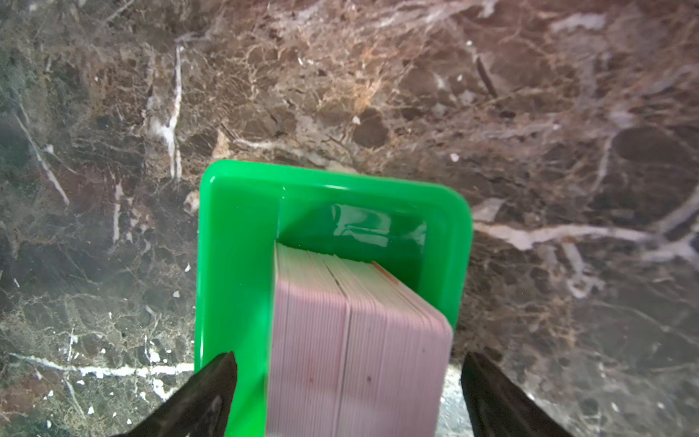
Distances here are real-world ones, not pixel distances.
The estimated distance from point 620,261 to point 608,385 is 46mm.
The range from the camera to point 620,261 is 91mm.
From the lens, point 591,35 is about 88mm away.
